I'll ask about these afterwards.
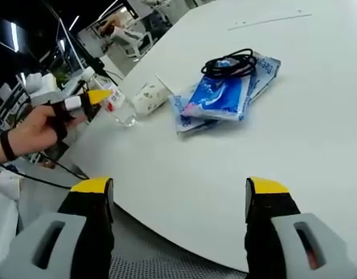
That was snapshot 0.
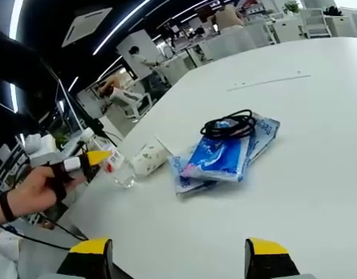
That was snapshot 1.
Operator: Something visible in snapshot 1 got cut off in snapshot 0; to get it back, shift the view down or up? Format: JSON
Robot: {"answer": "up"}
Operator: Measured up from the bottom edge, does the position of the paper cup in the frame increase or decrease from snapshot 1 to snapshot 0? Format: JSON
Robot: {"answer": "increase"}
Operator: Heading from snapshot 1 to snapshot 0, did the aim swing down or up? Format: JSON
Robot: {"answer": "down"}
